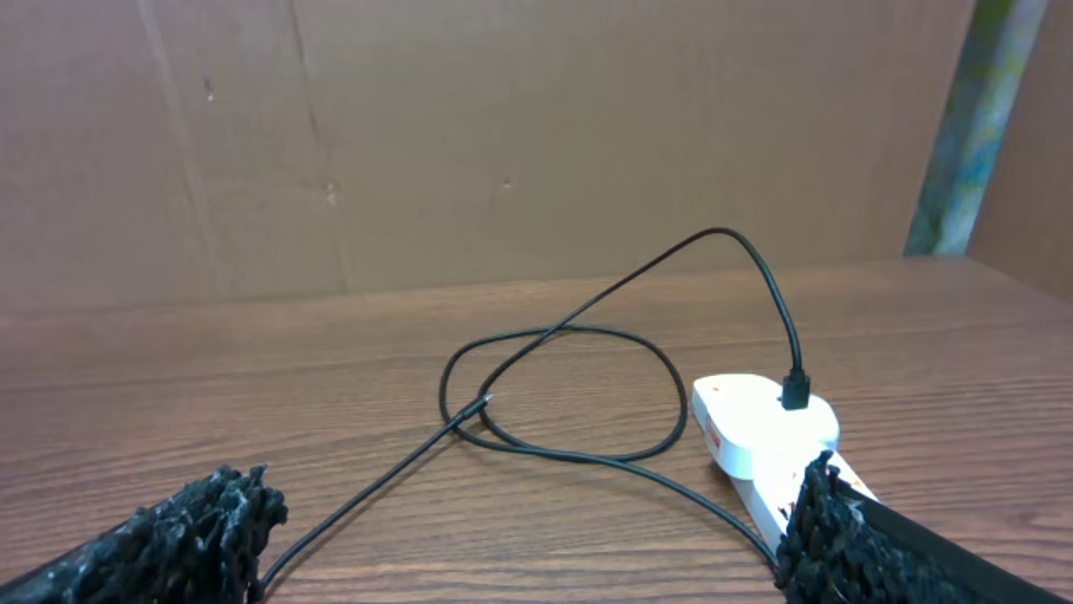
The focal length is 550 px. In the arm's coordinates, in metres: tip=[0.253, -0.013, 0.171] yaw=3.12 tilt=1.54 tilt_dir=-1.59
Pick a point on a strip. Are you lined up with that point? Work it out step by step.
Strip: at (756, 426)
Going straight down, the gripper lands: below the picture
Offset right in the picture ≈ 0.117 m
Offset up in the picture ≈ 0.169 m
Picture right, in the arm's axes = (cos(yaw), sin(yaw)) = (cos(3.12), sin(3.12)) = (-1.000, 0.022)
Picture up, in the arm's axes = (-sin(yaw), cos(yaw)) = (-0.022, -1.000)
Move = offset right × picture right + offset up × picture up = 0.117 × (-1.000, 0.022) + 0.169 × (-0.022, -1.000) = (-0.121, -0.166) m
Goal = tip + move = (0.253, -0.013) + (-0.121, -0.166) = (0.132, -0.179) m
Distance to move = √((-0.121)² + (-0.166)²) = 0.205 m
Lined up (within 0.02 m)? 0.205 ≥ 0.02, so no
